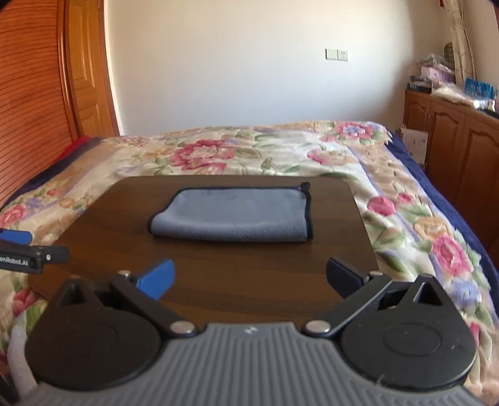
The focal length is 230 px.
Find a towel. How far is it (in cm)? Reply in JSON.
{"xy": [234, 215], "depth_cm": 42.9}
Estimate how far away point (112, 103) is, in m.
1.644
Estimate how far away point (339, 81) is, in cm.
142.0
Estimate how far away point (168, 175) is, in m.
0.633
